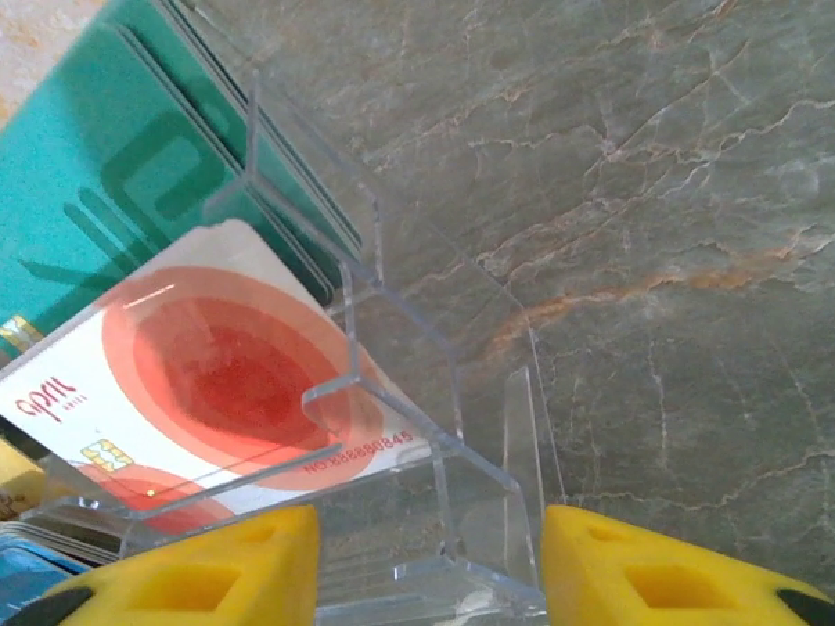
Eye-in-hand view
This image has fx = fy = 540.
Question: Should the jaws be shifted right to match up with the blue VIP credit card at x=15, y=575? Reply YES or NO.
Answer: NO

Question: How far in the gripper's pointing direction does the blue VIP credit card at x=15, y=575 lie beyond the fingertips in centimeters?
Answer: 2.6

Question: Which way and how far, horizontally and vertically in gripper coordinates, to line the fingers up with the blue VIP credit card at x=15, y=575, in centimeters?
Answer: left by 10.5; down by 4.3

